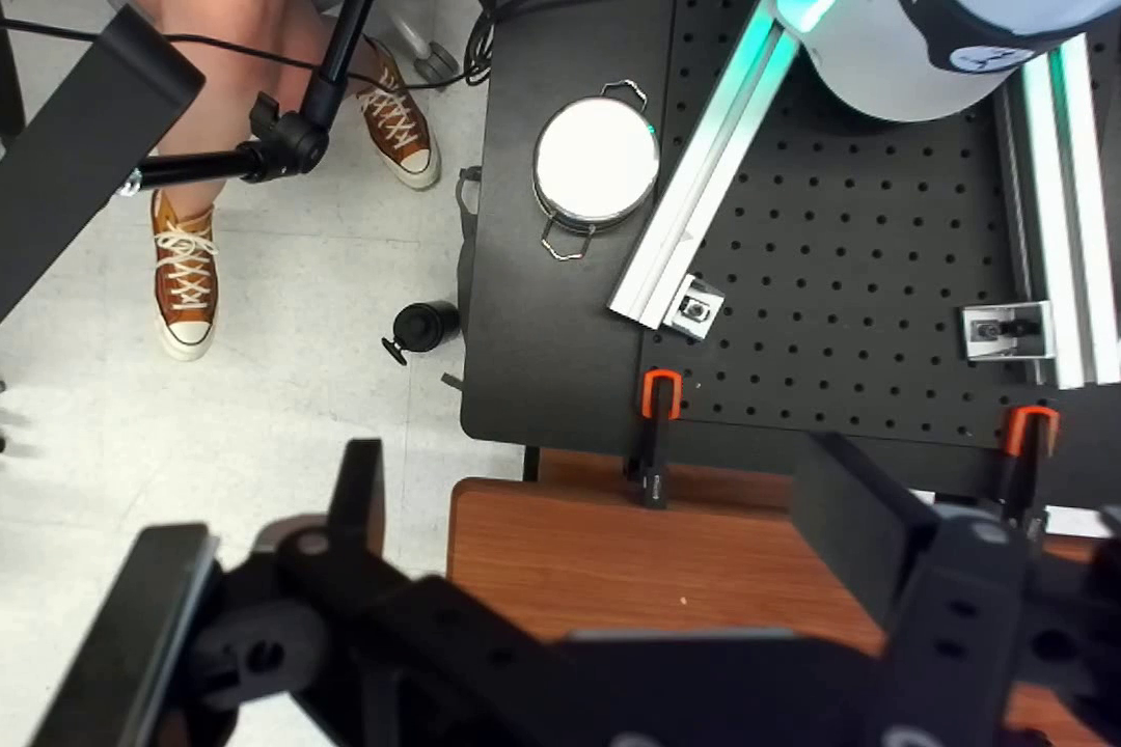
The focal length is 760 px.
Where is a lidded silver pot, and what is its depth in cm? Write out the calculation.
Pixel: (596, 160)
Edge pixels: (548, 119), (631, 211)
Apparent size = √((631 - 548)² + (211 - 119)²) = 124 px
Actual size ≈ 8.6 cm
Depth = focal length × actual size / apparent size = 760 × 8.6 / 124 = 52.7 cm
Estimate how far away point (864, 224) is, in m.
0.579
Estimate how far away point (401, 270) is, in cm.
148.1
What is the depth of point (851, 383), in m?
0.592
